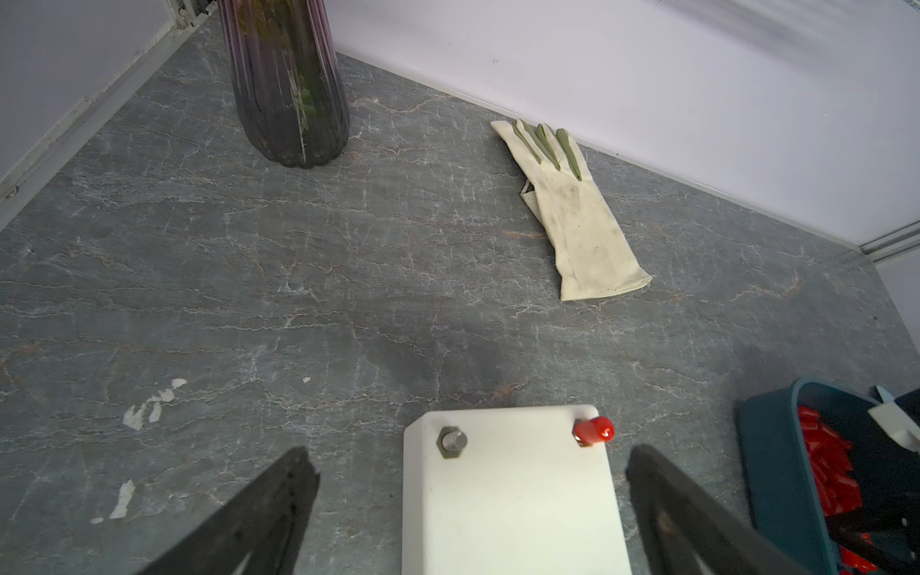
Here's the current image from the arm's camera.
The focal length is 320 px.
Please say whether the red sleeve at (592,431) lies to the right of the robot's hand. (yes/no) yes
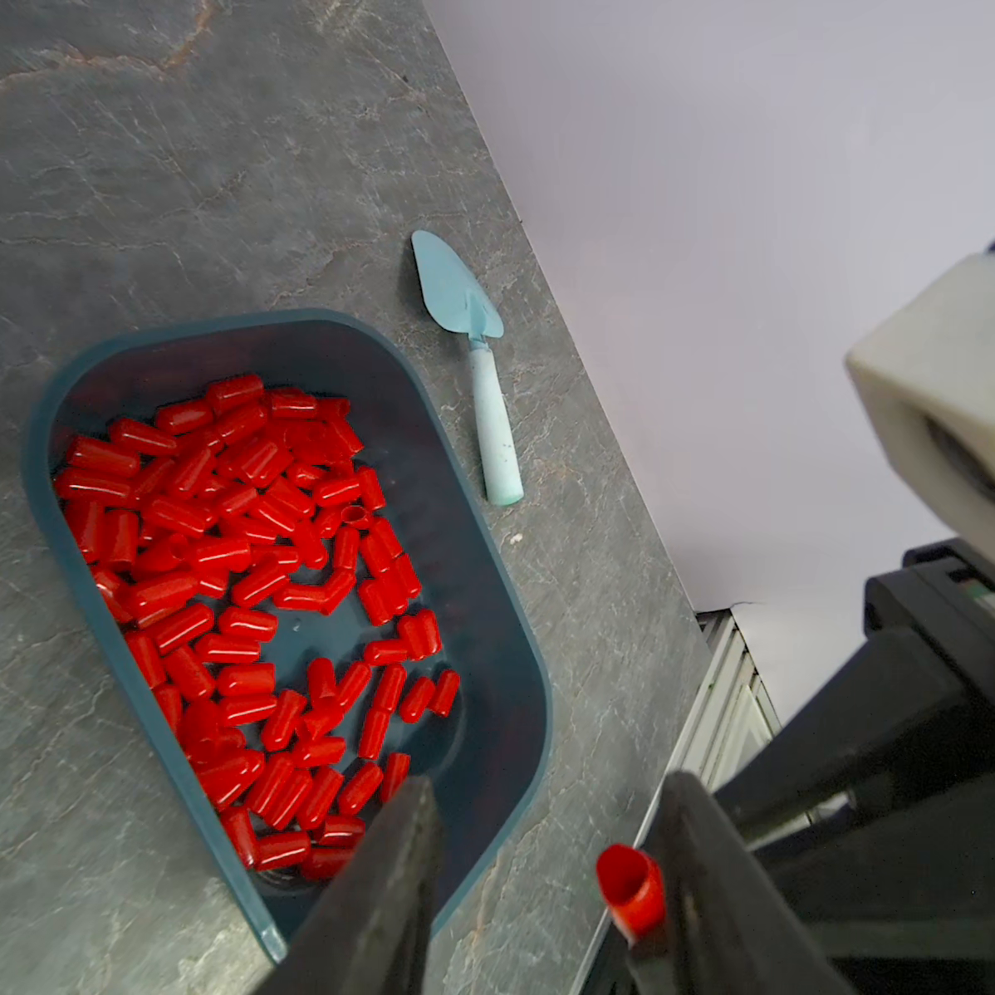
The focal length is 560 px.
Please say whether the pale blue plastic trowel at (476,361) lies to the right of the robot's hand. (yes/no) no
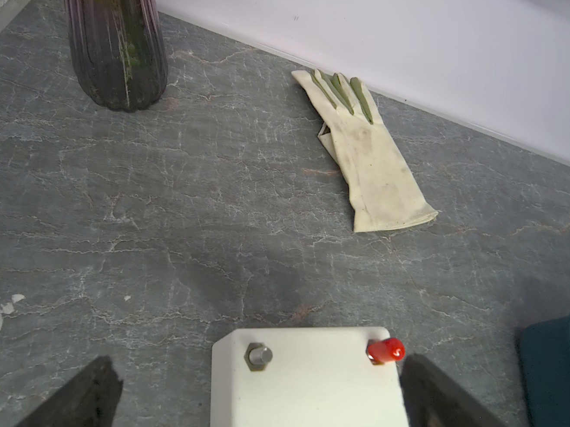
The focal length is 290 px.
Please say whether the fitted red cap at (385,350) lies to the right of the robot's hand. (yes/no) yes
